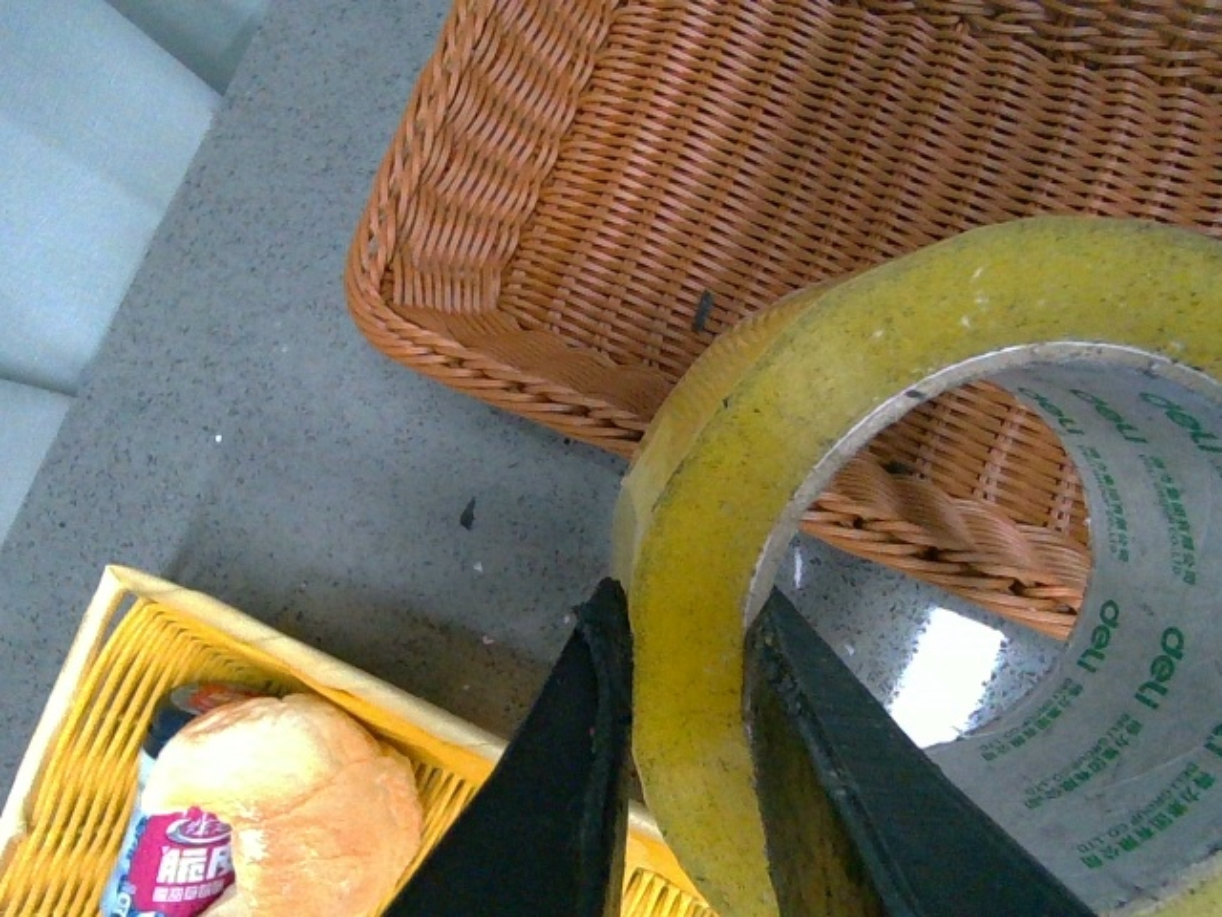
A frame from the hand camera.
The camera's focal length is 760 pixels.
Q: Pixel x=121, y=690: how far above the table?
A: 4.8 centimetres
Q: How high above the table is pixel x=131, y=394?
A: 0.0 centimetres
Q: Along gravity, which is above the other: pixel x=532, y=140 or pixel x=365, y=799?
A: pixel x=365, y=799
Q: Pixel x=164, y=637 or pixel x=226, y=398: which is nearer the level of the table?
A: pixel x=226, y=398
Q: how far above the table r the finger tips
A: 19.0 centimetres
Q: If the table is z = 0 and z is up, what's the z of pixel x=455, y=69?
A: 6.4 centimetres
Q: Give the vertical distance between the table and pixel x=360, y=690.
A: 6.5 centimetres
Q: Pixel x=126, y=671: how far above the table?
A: 4.8 centimetres
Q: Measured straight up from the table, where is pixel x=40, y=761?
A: 6.0 centimetres
